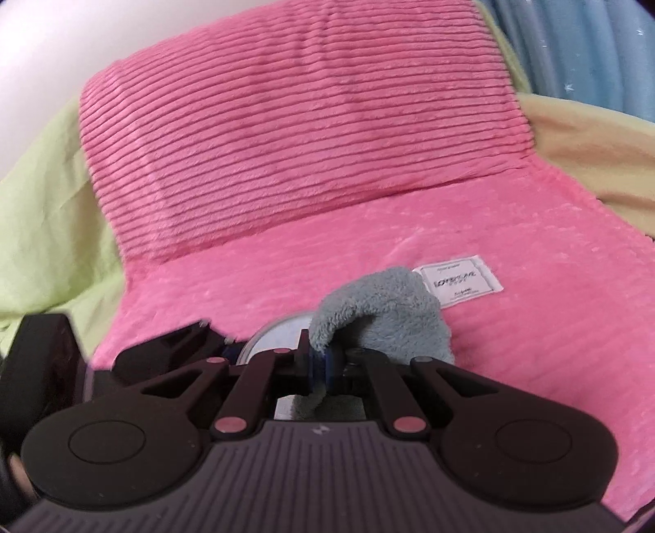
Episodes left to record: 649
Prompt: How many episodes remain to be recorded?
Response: There are 649 episodes left to record.

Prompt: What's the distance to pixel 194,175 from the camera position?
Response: Depth: 506 millimetres.

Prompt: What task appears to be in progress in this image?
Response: The gripper appears to be handling a piece of soft fabric.

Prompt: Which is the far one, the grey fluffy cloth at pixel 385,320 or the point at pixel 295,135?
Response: The point at pixel 295,135 sits farther back.

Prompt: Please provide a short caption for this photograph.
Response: Gripper holding cloth over pink fabric

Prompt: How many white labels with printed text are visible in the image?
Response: One label

